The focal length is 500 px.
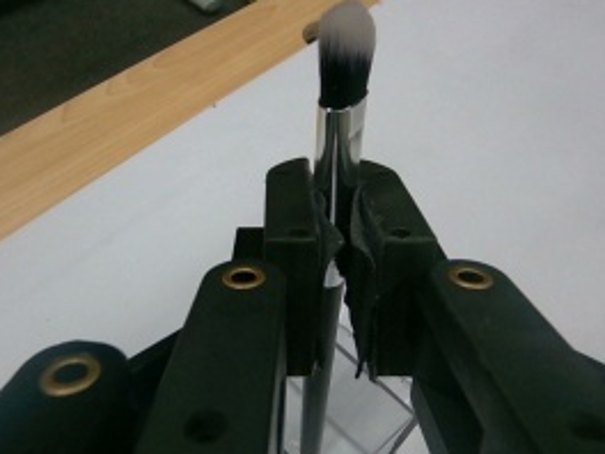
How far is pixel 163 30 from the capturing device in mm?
1520

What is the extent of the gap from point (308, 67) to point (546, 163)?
190 mm

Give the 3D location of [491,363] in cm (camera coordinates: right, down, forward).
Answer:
(2.3, 1.7, 6.1)

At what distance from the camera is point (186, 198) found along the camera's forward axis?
312 mm

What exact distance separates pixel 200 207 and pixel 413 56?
0.225 meters

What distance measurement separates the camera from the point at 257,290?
0.244 feet

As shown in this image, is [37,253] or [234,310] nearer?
[234,310]

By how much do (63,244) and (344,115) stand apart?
0.800 ft

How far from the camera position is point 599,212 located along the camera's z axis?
0.326 metres

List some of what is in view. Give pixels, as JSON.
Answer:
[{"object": "makeup brush", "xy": [335, 154]}, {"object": "clear organizer", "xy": [358, 434]}]

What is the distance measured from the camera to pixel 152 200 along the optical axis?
0.309 m

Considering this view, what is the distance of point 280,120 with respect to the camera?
357 millimetres

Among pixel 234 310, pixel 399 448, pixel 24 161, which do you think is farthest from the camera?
pixel 24 161

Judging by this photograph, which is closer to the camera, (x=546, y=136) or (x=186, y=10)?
(x=546, y=136)

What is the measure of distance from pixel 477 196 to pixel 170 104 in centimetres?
23.9

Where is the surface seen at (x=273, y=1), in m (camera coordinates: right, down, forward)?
(-0.028, -0.218, 0.478)

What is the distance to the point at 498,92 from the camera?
1.273 ft

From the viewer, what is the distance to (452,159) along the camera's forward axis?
345mm
